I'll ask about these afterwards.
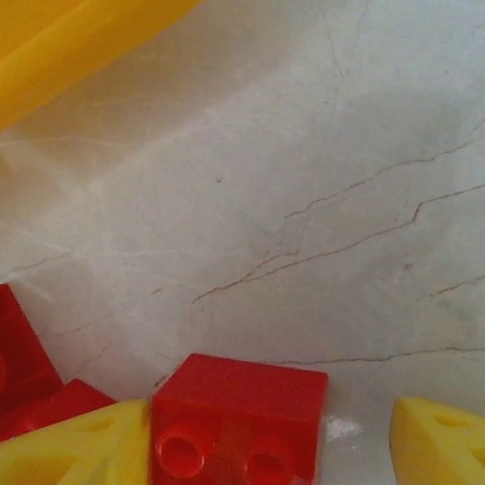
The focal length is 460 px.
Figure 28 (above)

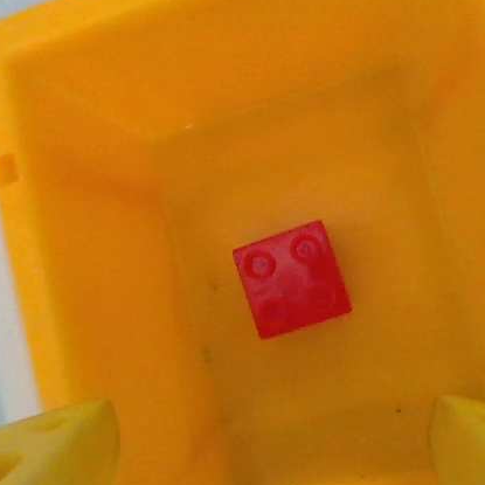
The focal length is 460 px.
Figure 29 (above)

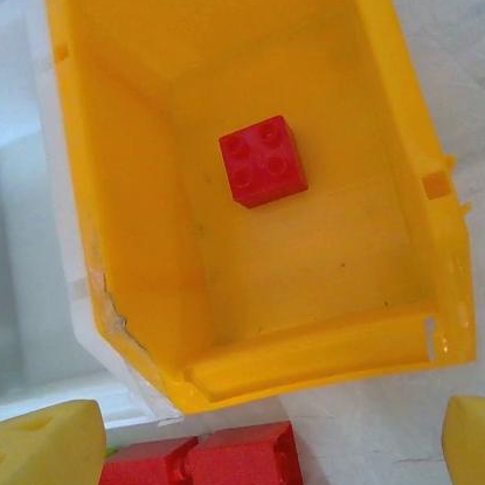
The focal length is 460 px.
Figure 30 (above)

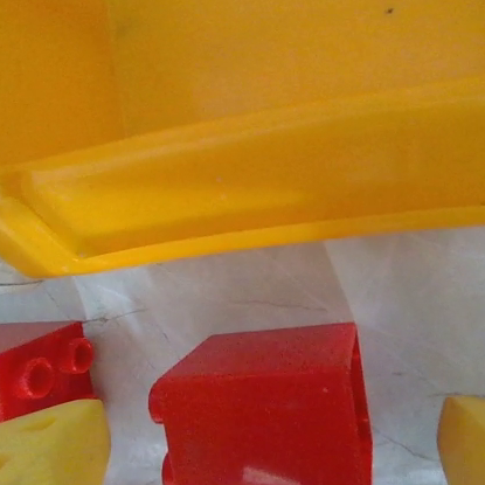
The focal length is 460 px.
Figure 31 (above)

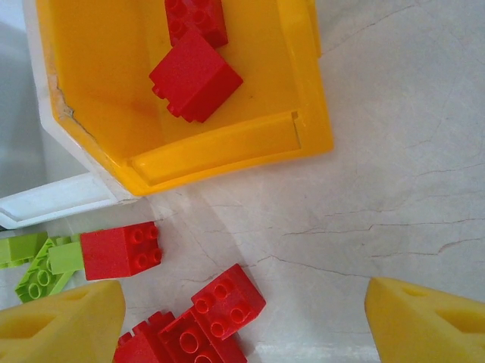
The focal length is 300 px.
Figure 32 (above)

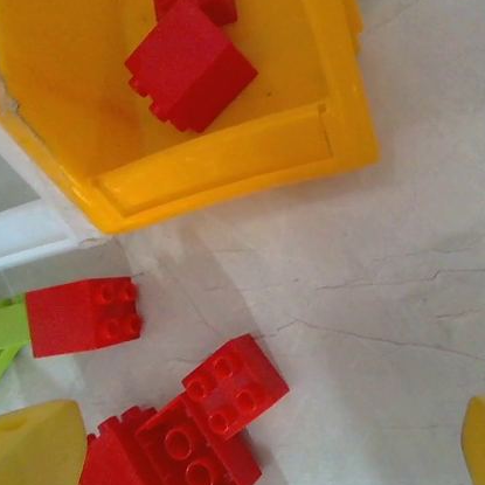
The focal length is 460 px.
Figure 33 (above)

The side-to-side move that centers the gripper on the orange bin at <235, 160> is 1.3 cm to the left.
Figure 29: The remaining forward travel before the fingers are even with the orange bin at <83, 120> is 6.3 cm.
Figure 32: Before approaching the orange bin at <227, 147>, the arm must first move 0.8 cm to the left and 2.1 cm up.
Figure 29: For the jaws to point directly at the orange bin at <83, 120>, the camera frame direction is up.
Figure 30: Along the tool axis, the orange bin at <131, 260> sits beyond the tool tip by 8.2 cm.
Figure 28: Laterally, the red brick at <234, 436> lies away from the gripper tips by 0.7 cm to the left.
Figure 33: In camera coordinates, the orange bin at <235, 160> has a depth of 16.8 cm.
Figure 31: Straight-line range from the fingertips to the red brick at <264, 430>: 0.9 cm.
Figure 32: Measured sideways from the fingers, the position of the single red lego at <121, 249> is 7.6 cm to the left.
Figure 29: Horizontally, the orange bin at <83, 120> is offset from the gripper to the left.
